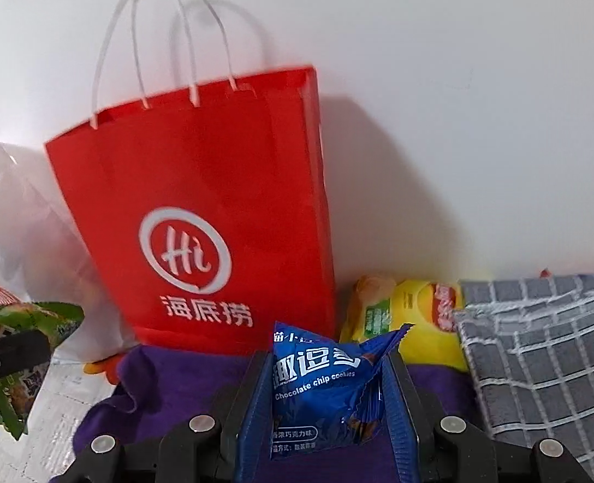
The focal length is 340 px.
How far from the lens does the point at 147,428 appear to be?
0.912 feet

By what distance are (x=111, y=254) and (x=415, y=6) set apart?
345 mm

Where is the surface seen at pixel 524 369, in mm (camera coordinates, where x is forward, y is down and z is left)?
(249, 117, -215)

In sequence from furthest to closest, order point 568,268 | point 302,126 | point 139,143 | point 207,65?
1. point 568,268
2. point 207,65
3. point 139,143
4. point 302,126

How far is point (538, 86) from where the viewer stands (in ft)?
0.765

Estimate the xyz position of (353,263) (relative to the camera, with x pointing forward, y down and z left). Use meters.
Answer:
(0.379, 0.024, -0.064)

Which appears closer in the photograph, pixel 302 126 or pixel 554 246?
pixel 302 126

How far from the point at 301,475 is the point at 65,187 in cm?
31.7

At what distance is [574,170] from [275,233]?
32.4cm

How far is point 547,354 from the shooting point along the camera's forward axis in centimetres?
25.3

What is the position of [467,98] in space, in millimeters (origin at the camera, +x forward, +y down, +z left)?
(259, -135, -151)

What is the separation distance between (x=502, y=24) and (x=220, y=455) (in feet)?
1.133

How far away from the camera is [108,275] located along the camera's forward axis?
29.9 centimetres

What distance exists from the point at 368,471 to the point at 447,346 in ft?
0.469

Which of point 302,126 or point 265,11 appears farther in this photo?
point 265,11

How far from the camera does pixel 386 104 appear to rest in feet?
0.911

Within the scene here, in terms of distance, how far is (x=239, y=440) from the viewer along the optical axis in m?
0.068

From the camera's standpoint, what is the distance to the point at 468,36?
22.6 centimetres

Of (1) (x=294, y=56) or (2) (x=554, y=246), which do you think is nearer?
(1) (x=294, y=56)

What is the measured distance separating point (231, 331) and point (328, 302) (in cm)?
9.9

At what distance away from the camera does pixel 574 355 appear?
24.0 cm

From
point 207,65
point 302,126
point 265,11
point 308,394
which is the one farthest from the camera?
point 207,65

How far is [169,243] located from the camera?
26.0 cm
